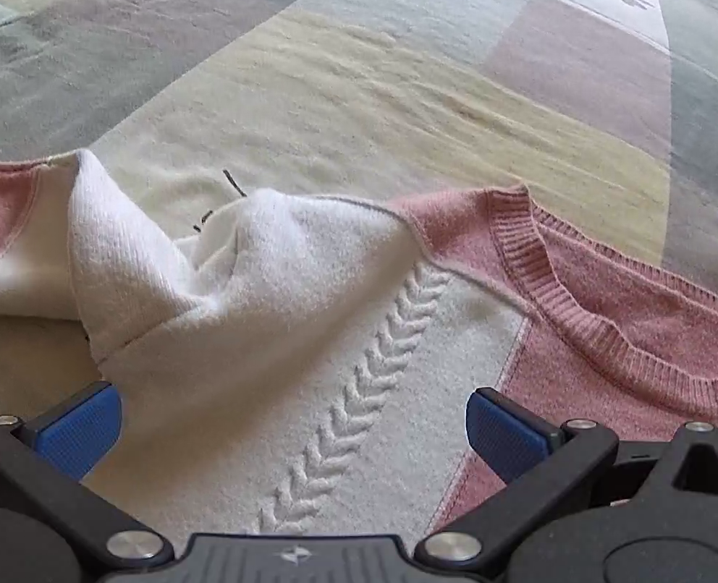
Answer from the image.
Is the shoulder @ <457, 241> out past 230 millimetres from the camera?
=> Yes
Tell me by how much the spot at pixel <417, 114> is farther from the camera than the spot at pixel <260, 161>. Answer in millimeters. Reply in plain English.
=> Seen from the camera, the spot at pixel <417, 114> lies further off than the spot at pixel <260, 161> by about 47 millimetres.
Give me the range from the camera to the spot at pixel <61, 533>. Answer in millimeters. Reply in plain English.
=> By my estimate, the spot at pixel <61, 533> is 59 millimetres from the camera.
